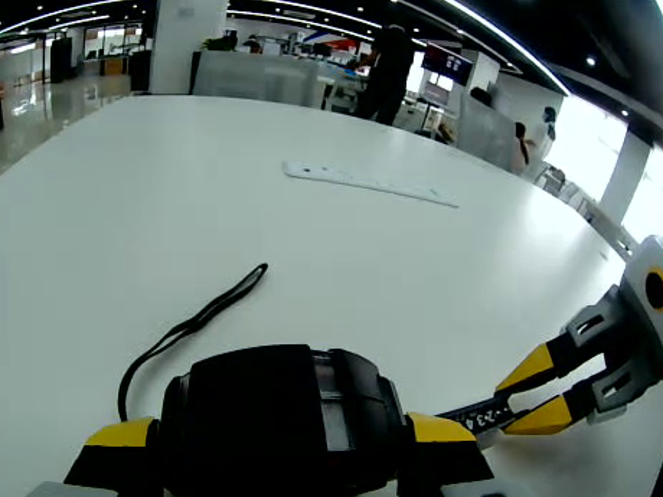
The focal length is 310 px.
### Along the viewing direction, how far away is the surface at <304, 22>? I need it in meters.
That's 5.093 meters.

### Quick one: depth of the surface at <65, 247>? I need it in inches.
7.3 inches.

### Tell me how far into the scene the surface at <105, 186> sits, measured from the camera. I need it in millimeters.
Roughly 269 millimeters from the viewpoint.

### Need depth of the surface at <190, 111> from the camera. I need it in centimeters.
It's 58.7 centimeters away.

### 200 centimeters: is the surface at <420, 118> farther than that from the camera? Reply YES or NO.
YES

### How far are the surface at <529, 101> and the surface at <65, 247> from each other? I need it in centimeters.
674.2 centimeters or so.

